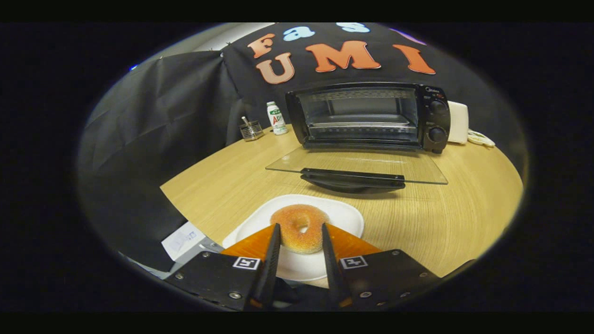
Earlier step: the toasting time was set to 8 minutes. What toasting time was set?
8 minutes
Tell me the distance from the viewpoint to the black door handle located at (352, 178). Roughly is fine.
0.20 m
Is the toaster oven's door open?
Yes, the glass door is folded down.
how far apart the point at (337, 133) and the black door handle located at (352, 178)
Roughly is fine.
0.20 m
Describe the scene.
A gripper with orange and black fingers is at a bagel on a white plate on a wooden table. Behind it is a black toaster oven with its glass door lowered, and a small white bottle stands to its left. Black cloth with colorful letters hangs in the background.
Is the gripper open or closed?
The gripper is open, with its fingers on either side of the bagel.
